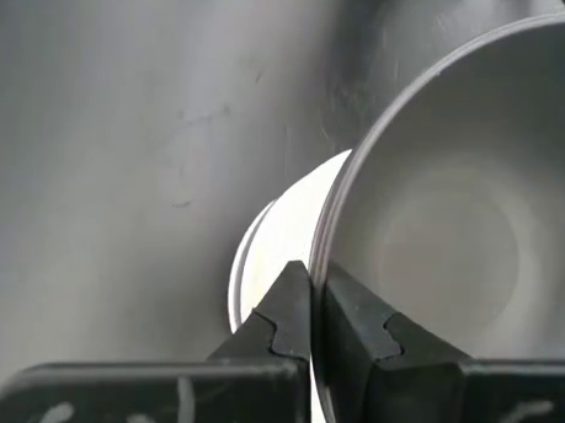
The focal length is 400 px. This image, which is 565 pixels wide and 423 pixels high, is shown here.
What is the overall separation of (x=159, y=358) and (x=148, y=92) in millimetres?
191

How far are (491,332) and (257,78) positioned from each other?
0.810 ft

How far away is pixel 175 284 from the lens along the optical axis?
0.280 metres

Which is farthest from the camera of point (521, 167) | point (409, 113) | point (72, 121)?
point (72, 121)

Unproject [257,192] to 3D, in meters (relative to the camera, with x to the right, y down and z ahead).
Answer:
(-0.019, -0.015, 0.306)

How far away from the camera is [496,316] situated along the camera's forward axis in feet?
0.497

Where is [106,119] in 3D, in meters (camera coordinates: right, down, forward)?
(-0.127, -0.066, 0.283)

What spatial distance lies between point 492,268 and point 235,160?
0.663ft

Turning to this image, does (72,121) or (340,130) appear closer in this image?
(72,121)

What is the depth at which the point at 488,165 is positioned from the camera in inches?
5.55

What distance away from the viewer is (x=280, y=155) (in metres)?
0.314

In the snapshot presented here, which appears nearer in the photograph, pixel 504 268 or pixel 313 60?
pixel 504 268

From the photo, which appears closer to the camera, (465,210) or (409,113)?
(409,113)

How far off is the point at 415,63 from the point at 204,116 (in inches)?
7.74

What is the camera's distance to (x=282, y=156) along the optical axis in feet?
1.033

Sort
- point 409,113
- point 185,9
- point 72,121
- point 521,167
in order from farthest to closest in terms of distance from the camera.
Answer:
point 185,9
point 72,121
point 521,167
point 409,113

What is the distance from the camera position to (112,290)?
269 mm

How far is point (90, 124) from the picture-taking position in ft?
0.919

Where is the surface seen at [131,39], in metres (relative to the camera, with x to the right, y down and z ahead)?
(-0.114, -0.129, 0.296)

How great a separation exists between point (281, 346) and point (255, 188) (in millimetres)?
248

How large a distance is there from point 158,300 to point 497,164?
225mm

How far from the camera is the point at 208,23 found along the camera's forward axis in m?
0.314

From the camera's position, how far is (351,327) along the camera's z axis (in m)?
0.070
